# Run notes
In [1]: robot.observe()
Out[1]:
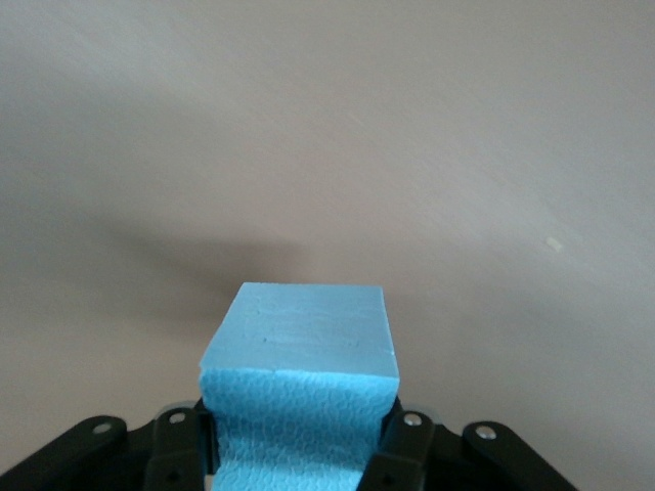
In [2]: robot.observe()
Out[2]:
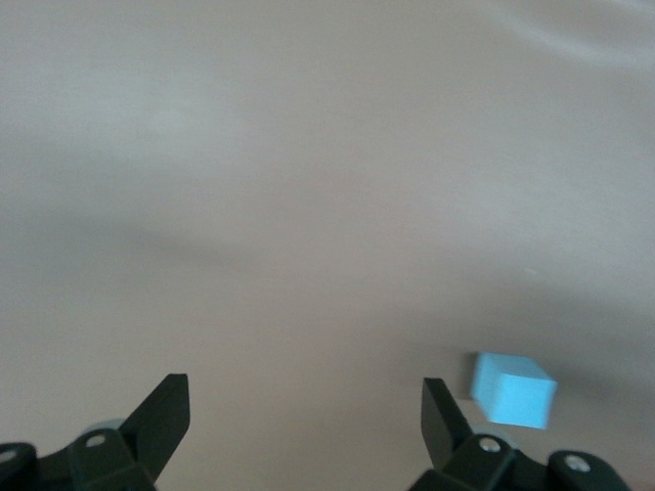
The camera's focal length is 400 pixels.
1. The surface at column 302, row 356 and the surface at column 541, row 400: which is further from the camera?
the surface at column 302, row 356
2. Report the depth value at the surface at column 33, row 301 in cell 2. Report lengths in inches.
approx. 19.1 inches
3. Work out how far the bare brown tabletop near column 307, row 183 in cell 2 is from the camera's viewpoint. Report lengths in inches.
approx. 18.1 inches
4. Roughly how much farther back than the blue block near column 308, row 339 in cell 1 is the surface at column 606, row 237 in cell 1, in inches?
approx. 5.1 inches
